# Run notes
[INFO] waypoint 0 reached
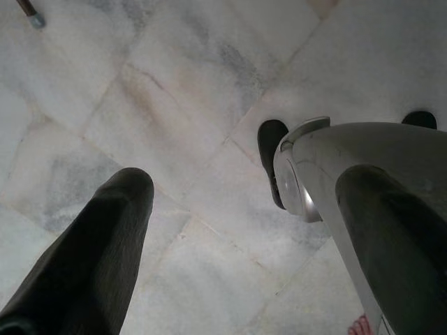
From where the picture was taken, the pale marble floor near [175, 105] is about 586mm away.
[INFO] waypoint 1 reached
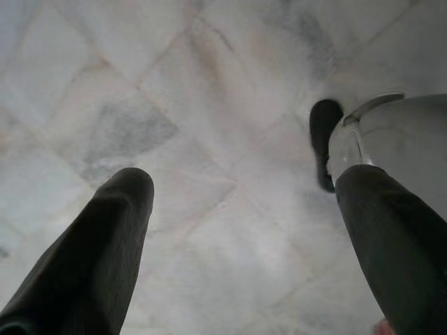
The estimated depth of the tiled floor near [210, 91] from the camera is 579mm.
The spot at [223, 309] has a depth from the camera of 659mm.
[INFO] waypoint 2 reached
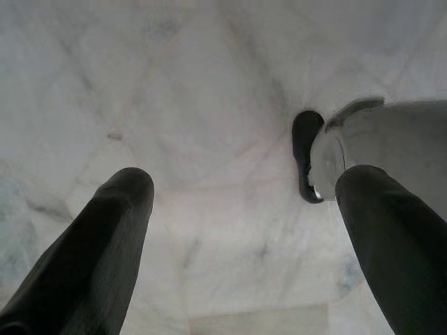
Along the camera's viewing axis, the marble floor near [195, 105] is 574mm out.
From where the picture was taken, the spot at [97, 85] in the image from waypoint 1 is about 601mm away.
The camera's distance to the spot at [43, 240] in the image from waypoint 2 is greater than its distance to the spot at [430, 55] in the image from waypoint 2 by 109mm.
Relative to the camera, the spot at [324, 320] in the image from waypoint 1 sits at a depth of 637mm.
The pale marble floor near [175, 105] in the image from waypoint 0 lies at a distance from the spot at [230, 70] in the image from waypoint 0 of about 133mm.
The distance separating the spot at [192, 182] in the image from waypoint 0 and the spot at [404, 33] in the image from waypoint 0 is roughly 506mm.
